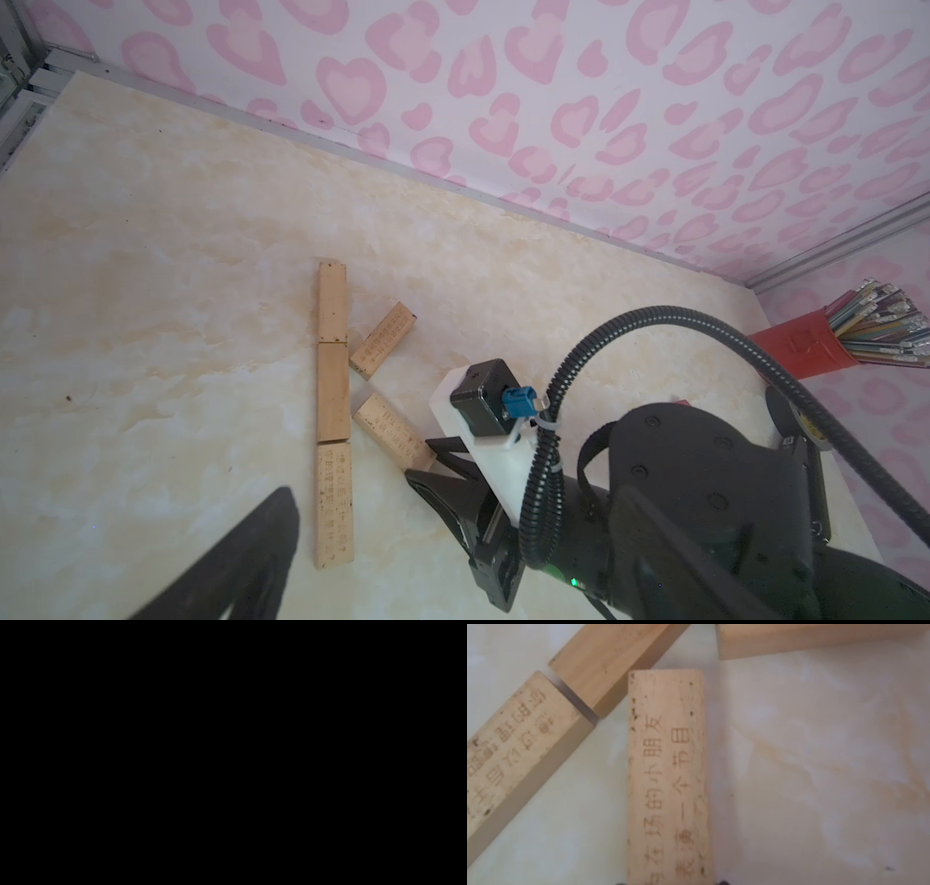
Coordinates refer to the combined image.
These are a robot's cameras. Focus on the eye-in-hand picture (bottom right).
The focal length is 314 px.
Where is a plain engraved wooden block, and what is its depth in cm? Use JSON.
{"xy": [668, 782], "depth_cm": 9.3}
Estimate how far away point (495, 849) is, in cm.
11.1
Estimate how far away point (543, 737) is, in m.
0.105
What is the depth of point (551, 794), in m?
0.114
